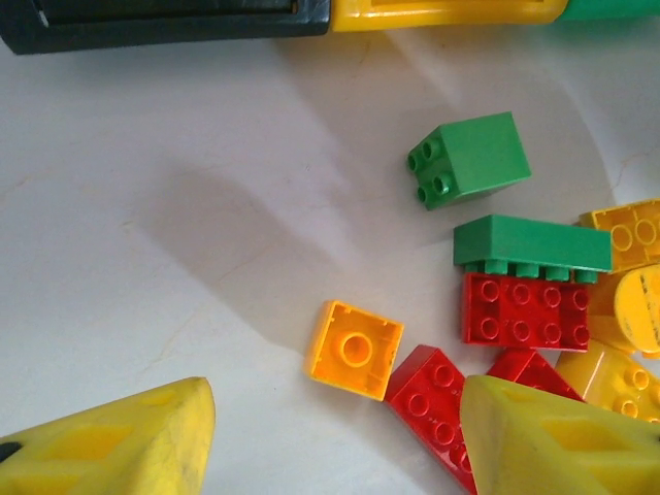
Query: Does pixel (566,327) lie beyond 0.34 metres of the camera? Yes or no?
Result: no
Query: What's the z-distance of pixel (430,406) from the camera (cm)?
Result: 16.7
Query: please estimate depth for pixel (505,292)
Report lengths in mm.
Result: 182
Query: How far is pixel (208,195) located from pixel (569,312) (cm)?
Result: 17.4
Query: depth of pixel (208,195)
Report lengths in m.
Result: 0.177
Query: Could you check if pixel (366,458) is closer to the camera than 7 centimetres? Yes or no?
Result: no
